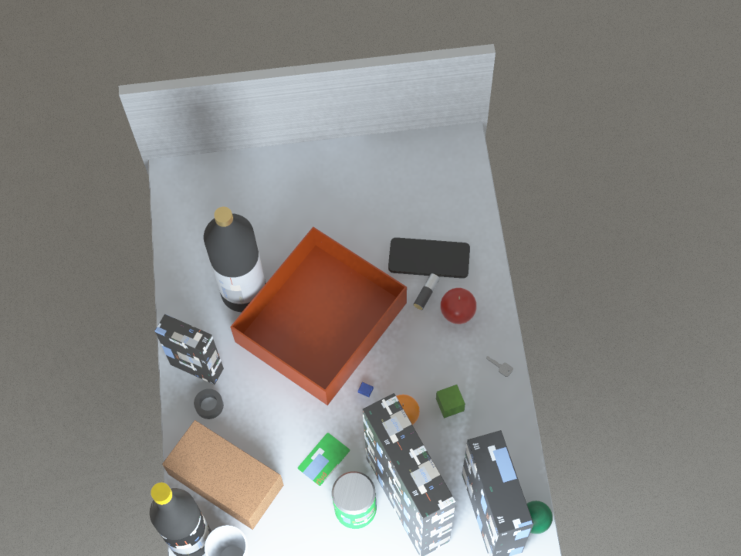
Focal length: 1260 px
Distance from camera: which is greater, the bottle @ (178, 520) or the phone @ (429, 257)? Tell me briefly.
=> The phone lies farther out.
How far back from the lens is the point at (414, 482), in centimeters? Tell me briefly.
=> 194 cm from the camera.
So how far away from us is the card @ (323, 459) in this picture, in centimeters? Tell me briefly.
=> Approximately 225 cm.
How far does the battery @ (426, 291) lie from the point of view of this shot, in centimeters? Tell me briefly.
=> It's 236 cm away.
